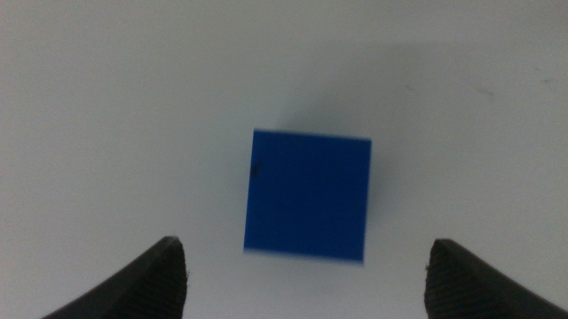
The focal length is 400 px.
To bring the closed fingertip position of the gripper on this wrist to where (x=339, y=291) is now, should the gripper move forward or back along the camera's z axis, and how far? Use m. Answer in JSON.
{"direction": "forward", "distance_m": 0.094}

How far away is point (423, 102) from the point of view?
0.215 meters

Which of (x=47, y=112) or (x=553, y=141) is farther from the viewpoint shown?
(x=47, y=112)

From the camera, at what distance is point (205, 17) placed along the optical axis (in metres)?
0.226

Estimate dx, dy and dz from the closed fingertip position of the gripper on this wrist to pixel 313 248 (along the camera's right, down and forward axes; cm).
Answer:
(0.7, 0.4, 4.6)

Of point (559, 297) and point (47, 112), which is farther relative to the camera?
point (47, 112)

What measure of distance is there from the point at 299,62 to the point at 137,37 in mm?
94

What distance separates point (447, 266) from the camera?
0.104 meters

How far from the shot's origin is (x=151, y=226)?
22.3 centimetres

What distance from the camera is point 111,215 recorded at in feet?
0.738

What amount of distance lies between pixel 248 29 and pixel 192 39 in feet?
0.105

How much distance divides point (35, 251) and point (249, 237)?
140 mm

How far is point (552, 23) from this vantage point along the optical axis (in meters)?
0.212

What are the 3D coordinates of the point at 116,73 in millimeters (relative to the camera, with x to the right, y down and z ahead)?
(-92, -50, 229)

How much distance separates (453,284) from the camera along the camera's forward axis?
0.101m

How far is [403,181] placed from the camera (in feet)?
0.699

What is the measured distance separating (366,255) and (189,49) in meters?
0.149

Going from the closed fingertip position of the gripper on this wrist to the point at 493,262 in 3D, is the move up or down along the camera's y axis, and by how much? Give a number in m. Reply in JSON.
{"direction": "down", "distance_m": 0.020}

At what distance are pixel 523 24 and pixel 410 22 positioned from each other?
59mm

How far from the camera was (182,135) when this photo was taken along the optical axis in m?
0.224

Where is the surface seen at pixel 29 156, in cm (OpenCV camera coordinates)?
(-14.2, -0.3, 23.1)

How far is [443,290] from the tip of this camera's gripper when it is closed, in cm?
3.8

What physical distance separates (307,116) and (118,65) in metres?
0.112

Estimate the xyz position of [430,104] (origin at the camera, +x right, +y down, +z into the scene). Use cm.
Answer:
(8.1, -3.1, 21.4)
